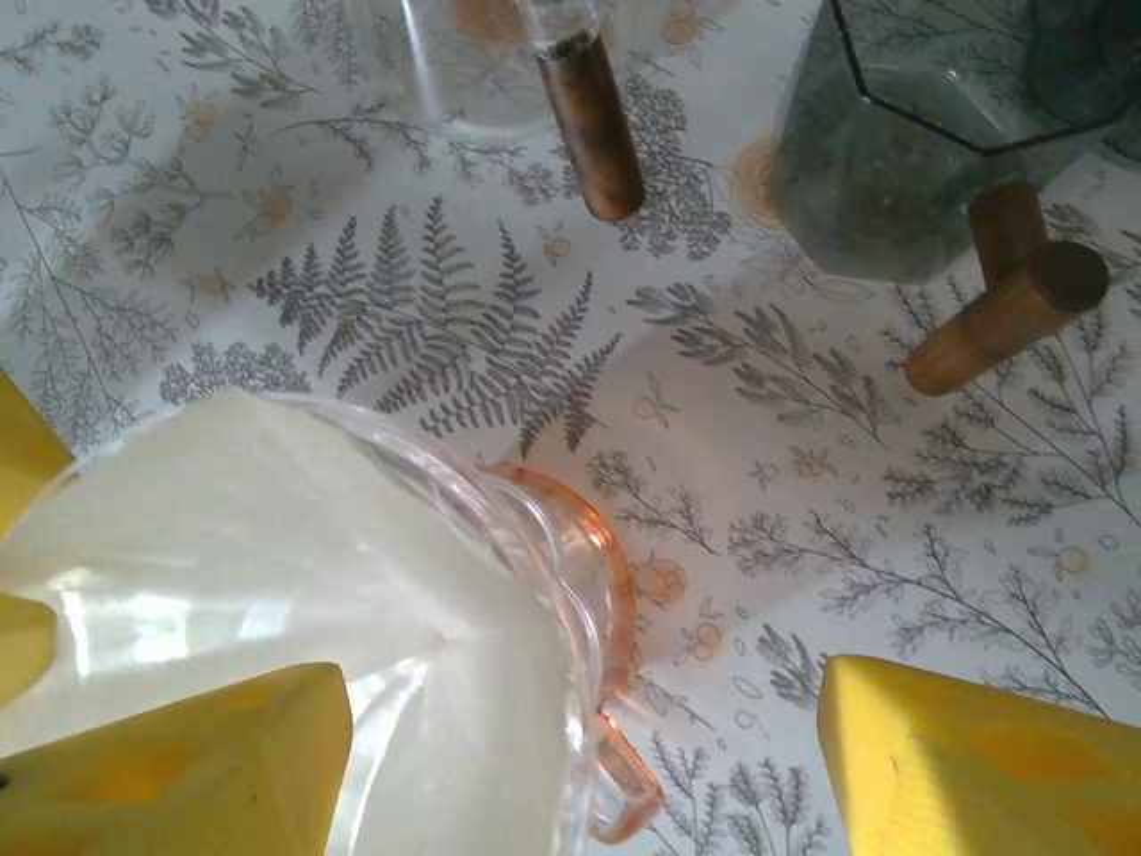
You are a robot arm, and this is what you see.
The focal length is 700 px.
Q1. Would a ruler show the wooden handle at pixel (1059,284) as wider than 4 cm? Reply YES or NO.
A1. NO

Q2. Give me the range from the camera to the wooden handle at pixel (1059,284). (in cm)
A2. Roughly 16.6 cm.

